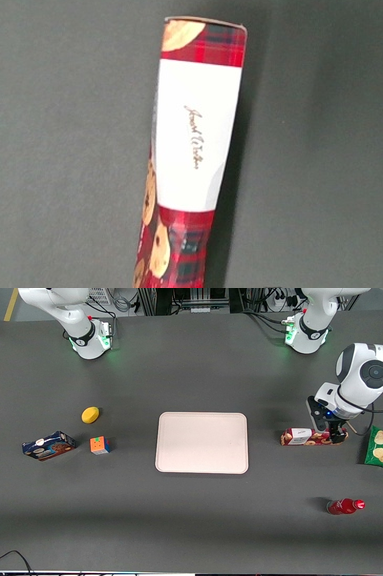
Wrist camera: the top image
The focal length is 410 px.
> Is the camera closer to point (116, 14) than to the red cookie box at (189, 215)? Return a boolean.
false
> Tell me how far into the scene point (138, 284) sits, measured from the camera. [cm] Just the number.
23.2
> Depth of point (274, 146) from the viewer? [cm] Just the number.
28.3
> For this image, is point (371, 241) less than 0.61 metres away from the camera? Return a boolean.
true
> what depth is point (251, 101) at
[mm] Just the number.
277
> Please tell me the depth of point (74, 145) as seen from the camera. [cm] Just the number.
28.3
